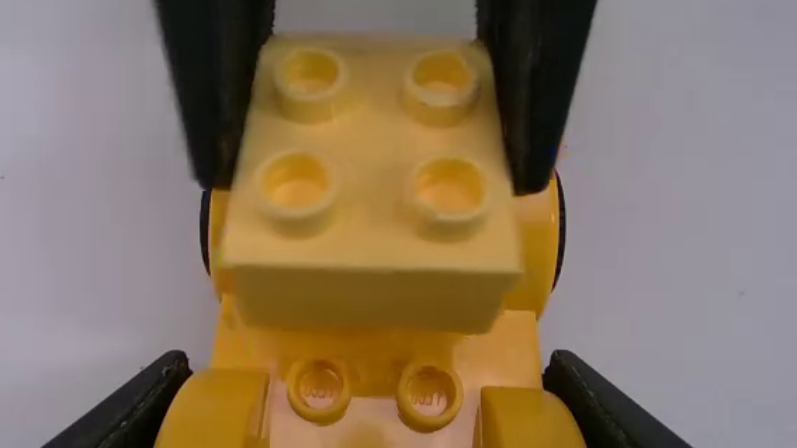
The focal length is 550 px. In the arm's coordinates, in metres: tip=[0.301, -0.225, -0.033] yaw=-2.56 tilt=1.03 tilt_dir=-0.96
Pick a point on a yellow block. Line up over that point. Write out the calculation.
Yellow block: at (370, 218)
Spot straight below the gripper: (362, 384)
Error right in the image ≈ 0.003 m
Error up in the image ≈ 0.009 m
Image right, in the arm's axes = (cos(yaw), sin(yaw)) = (cos(-2.56), sin(-2.56)) = (-0.836, -0.549)
Image up, in the arm's axes = (-sin(yaw), cos(yaw)) = (0.549, -0.836)
Move = error right × image right + error up × image up = 0.003 × (-0.836, -0.549) + 0.009 × (0.549, -0.836) = (0.002, -0.009) m
Goal = tip + move = (0.301, -0.225) + (0.002, -0.009) = (0.303, -0.234) m
Length of the move = √(0.002² + (-0.009)²) = 0.009 m
Lined up already (within 0.02 m)? 0.009 < 0.02, so yes
